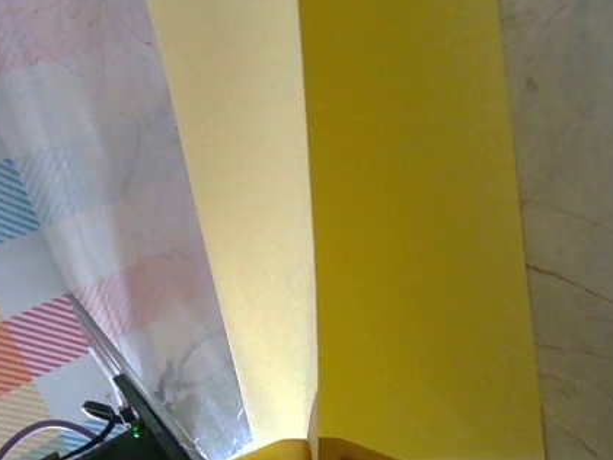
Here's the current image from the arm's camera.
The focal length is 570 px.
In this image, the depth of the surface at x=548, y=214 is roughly 6.7 centimetres.
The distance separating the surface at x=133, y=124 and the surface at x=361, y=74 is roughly 13.2 centimetres.
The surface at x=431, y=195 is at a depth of 7.6 centimetres.
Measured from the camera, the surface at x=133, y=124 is 18.8 centimetres away.
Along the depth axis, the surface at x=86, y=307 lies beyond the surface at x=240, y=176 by 41.3 centimetres.
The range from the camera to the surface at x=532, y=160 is 6.6 centimetres.
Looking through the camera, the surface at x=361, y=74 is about 7.3 centimetres away.
